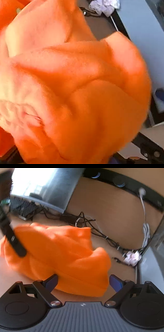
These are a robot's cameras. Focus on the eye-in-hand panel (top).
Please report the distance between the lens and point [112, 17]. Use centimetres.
~49 centimetres

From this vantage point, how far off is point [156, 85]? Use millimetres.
~414 millimetres

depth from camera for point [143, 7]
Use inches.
~18 inches

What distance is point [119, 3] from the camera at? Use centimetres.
~47 centimetres

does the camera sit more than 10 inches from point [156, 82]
Yes

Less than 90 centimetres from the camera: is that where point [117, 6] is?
Yes

